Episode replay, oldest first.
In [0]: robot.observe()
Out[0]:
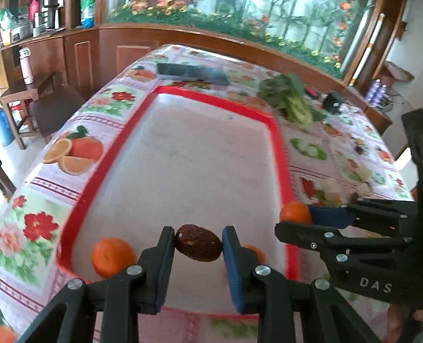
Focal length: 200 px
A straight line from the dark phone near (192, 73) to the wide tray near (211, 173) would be 28.3 cm long.
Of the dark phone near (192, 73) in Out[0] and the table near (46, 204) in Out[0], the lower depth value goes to the table.
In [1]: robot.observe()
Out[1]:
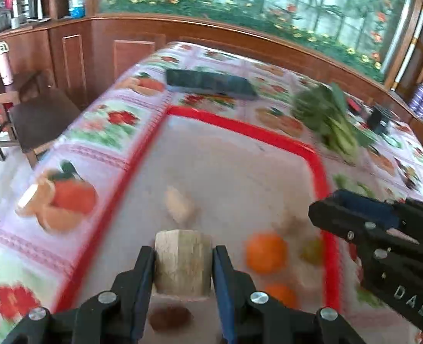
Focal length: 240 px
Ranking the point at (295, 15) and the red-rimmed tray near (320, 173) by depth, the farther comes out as the point at (295, 15).
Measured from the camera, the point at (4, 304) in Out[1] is 10.4 cm away.
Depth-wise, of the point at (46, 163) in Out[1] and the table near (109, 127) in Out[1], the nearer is the point at (46, 163) in Out[1].
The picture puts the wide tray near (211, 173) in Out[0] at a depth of 23.9 cm.
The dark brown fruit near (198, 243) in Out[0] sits 10.8 cm from the camera.
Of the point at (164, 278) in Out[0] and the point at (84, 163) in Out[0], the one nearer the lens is the point at (164, 278) in Out[0].
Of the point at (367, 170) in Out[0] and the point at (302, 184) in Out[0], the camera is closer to the point at (302, 184) in Out[0].
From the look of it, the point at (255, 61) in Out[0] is 112.2 cm from the camera.
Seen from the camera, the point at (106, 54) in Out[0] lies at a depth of 103.6 cm.
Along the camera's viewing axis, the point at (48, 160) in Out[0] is 18.0 cm out.
